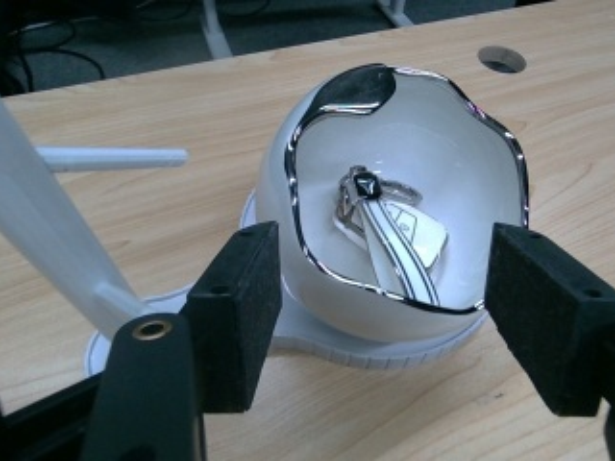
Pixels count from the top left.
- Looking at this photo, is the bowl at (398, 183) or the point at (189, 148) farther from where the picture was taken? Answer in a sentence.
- Of the bowl at (398, 183) and the point at (189, 148), the more distant from the viewpoint is the point at (189, 148).
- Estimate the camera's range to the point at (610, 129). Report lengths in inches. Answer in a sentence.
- From the look of it, the point at (610, 129) is 13.6 inches from the camera.
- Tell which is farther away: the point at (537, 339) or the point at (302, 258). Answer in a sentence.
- Between the point at (537, 339) and the point at (302, 258), the object deeper in the scene is the point at (302, 258).
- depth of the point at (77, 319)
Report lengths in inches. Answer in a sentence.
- The z-distance from the camera to the point at (77, 319) is 9.5 inches.
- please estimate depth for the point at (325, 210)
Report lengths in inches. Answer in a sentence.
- From where the picture was taken, the point at (325, 210) is about 9.5 inches away.
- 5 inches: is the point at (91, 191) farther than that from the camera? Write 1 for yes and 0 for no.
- 1
